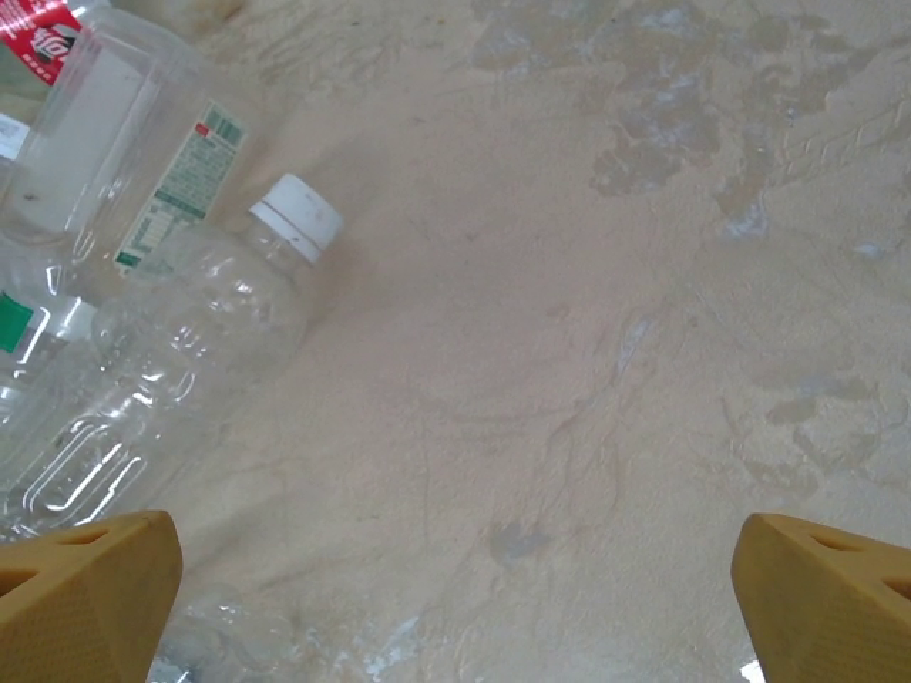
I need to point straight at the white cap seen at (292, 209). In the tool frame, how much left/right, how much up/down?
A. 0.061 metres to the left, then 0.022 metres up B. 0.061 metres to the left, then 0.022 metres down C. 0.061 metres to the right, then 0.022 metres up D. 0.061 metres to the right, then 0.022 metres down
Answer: A. 0.061 metres to the left, then 0.022 metres up
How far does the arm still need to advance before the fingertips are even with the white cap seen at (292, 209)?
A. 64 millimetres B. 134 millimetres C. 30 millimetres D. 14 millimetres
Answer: B. 134 millimetres
